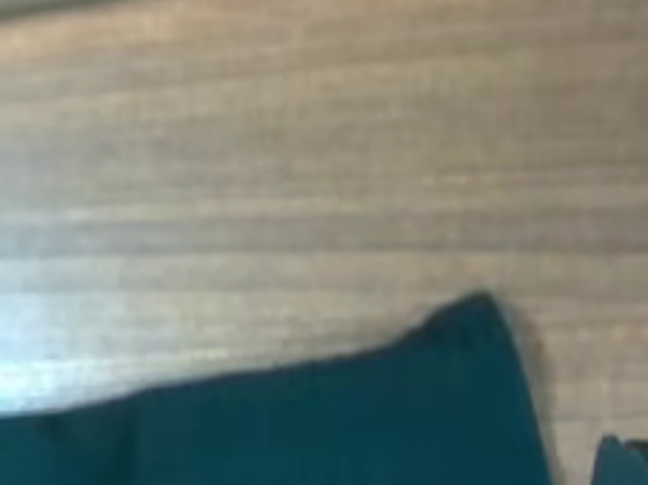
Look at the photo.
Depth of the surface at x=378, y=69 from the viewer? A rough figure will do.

33 cm from the camera.

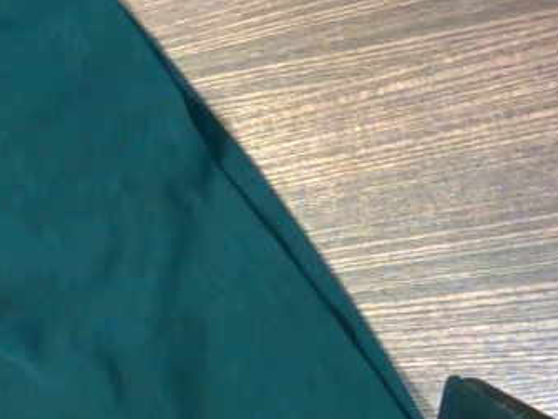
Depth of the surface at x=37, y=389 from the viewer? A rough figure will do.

28 cm from the camera.

